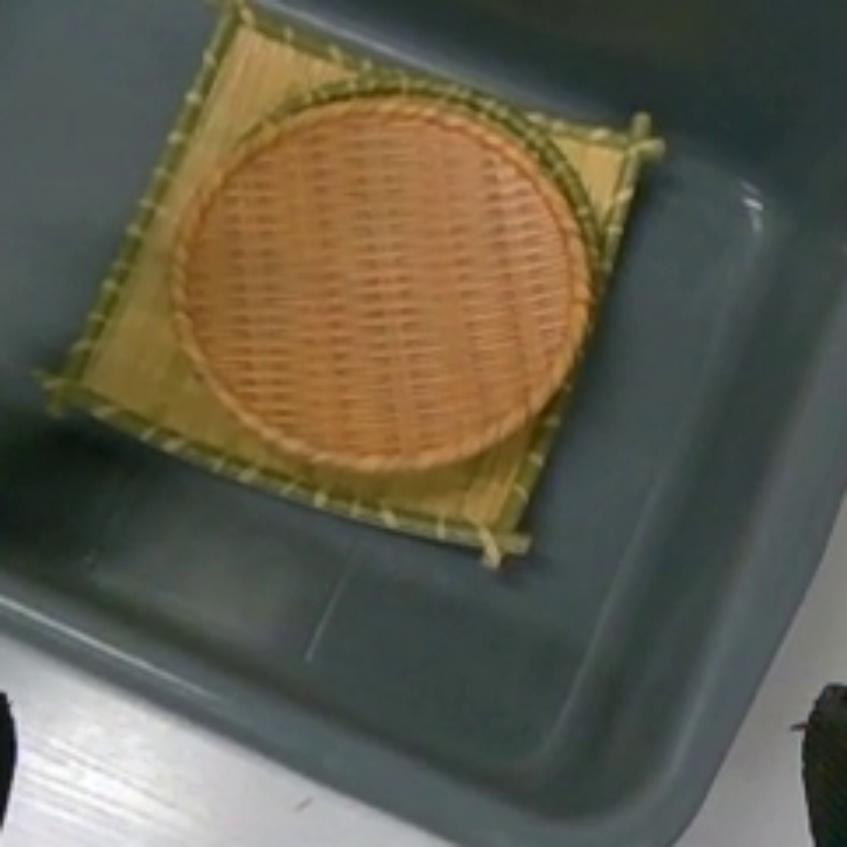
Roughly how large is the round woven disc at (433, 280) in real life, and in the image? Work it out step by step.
Physical size ≈ 17.5 cm
Opposite edges: (177, 297), (589, 271)
Apparent size = sqrt((589 - 177)^2 + (297 - 271)^2) = 413 px
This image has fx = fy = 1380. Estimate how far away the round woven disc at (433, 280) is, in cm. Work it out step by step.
Distance = focal length * physical size / apparent size = 1380 * 17.5 / 413 = 58.5 cm
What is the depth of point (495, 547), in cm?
56.9
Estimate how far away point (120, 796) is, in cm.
57.3
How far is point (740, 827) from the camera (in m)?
0.582
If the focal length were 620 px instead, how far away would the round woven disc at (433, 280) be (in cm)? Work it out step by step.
Distance = focal length * physical size / apparent size = 620 * 17.5 / 413 = 26.3 cm
